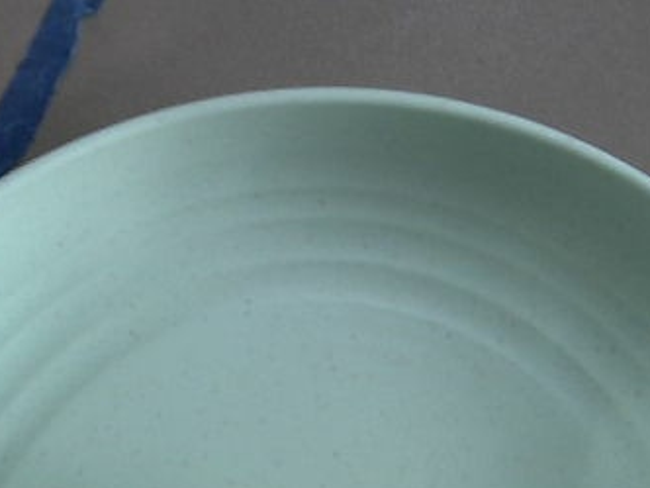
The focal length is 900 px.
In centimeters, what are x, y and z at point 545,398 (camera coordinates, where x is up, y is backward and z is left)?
(-3.2, -19.2, -4.6)

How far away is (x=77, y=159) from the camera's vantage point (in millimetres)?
161

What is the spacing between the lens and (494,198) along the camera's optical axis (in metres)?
0.182

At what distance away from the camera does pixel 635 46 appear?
0.684 feet

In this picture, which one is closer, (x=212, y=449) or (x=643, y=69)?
(x=212, y=449)

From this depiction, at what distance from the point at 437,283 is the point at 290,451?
0.153 feet

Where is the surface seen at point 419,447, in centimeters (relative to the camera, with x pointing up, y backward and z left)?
(-4.3, -19.1, -2.0)

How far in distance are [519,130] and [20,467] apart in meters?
0.119

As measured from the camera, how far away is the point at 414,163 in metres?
0.179

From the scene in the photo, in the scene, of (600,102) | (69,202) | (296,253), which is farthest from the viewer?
(600,102)

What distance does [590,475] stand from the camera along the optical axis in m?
0.192

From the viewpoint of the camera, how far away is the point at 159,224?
178 mm

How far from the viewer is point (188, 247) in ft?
0.597

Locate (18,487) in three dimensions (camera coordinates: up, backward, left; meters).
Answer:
(-0.050, -0.181, 0.063)

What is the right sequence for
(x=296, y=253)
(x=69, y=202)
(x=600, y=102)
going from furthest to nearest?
(x=600, y=102), (x=296, y=253), (x=69, y=202)

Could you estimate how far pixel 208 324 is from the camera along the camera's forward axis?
0.186m

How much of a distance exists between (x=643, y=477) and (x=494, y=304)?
0.156 feet

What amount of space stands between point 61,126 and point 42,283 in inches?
1.54

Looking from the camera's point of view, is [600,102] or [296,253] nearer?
[296,253]

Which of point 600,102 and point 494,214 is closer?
point 494,214

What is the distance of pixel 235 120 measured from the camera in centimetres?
16.6

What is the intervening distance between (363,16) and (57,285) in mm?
88
